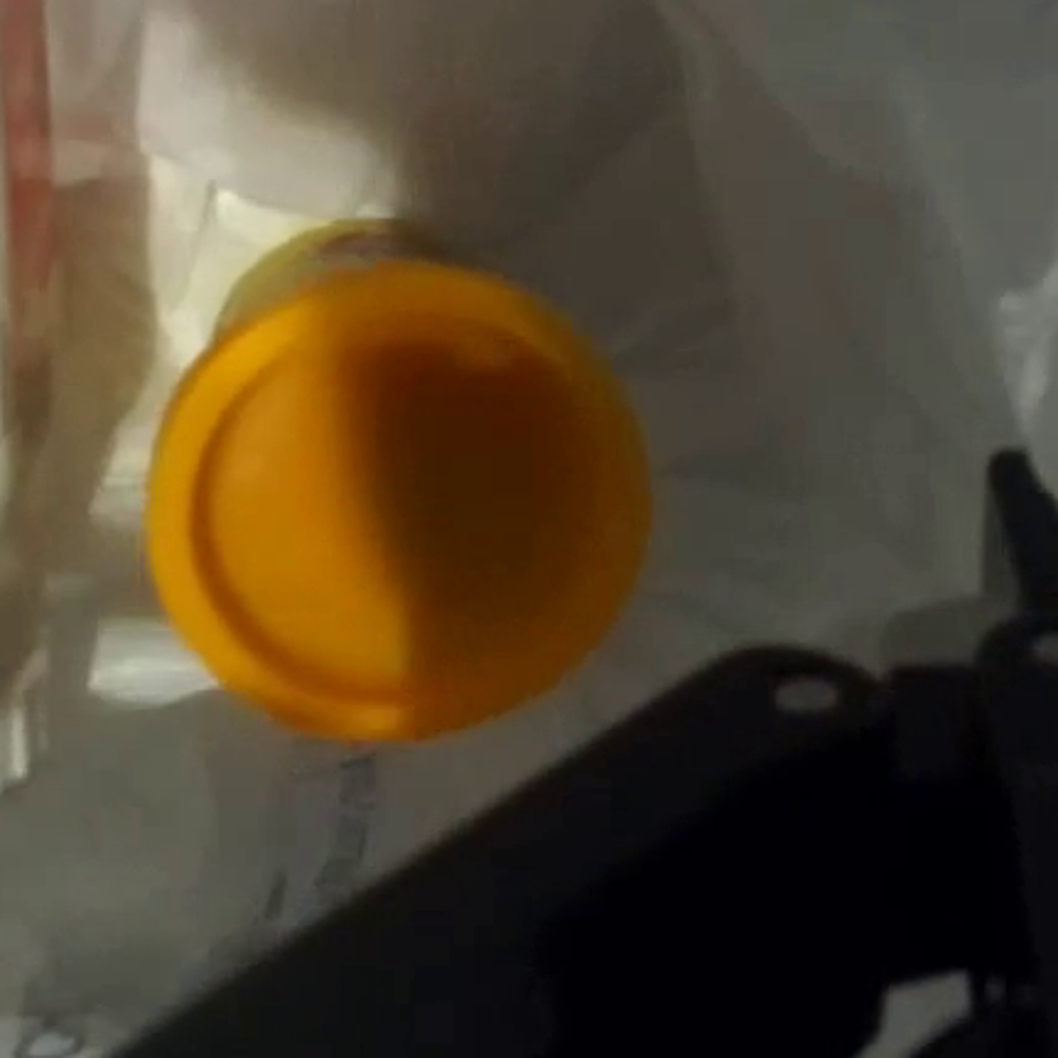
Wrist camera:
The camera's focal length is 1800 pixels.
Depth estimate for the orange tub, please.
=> approximately 0.183 m
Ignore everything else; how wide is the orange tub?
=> approximately 0.051 m
